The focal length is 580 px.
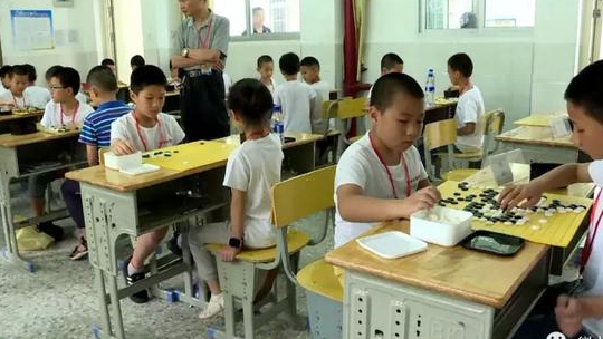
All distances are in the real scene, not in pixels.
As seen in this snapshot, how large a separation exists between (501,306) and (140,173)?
1.63 metres

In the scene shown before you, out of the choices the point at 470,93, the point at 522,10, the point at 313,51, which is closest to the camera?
the point at 470,93

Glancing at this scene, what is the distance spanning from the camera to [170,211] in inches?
107

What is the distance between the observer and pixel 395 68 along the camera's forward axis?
5644 millimetres

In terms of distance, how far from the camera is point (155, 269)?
301 cm

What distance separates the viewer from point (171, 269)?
2849mm

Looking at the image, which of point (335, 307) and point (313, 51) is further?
point (313, 51)

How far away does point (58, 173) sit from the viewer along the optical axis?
399 cm

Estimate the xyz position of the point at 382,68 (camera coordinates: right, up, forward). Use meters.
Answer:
(0.82, 1.02, 5.85)

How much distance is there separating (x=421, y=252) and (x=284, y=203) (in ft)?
2.44

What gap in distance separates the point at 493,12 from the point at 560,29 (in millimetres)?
810

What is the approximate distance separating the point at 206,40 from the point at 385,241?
2.69 m

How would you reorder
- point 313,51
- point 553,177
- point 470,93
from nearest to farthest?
point 553,177, point 470,93, point 313,51

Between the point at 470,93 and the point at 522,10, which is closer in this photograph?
the point at 470,93

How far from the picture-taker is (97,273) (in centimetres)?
252

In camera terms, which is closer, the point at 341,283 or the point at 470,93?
the point at 341,283

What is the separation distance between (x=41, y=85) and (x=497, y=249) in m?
8.33

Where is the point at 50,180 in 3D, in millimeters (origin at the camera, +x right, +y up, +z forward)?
(-1719, -73, 3955)

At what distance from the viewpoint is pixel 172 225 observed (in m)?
2.88

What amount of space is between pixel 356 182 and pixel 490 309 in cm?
65

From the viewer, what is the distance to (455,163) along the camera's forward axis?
428cm

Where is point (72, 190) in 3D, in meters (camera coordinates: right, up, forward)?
(-1.35, -0.12, 3.40)

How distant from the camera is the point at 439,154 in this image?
14.0ft
